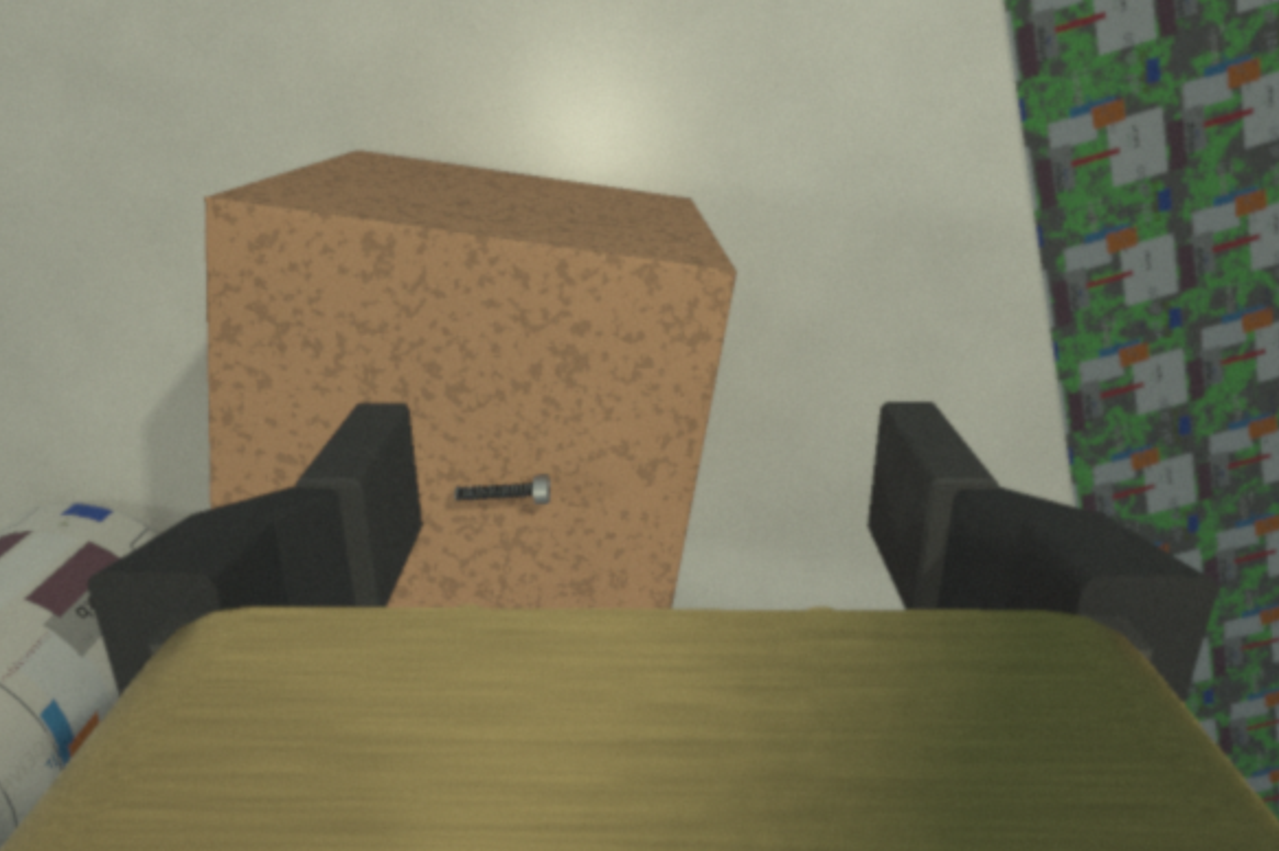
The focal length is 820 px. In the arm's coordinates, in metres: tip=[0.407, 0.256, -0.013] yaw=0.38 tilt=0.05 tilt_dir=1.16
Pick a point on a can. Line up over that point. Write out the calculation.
Can: at (12, 674)
Going straight down, the gripper lands at: (638, 406)
Gap right in the image ≈ -0.152 m
Gap up in the image ≈ -0.078 m
Image right, in the arm's axes = (cos(yaw), sin(yaw)) = (cos(0.38), sin(0.38)) = (0.929, 0.371)
Image up, in the arm's axes = (-sin(yaw), cos(yaw)) = (-0.371, 0.929)
Move = gap right × image right + gap up × image up = -0.152 × (0.929, 0.371) + (-0.078) × (-0.371, 0.929) = (-0.112, -0.129) m
Target = tip + move = (0.407, 0.256) + (-0.112, -0.129) = (0.295, 0.127) m
Distance to move = √((-0.112)² + (-0.129)²) = 0.171 m
Lined up already (within 0.02 m)? 0.171 ≥ 0.02, so no
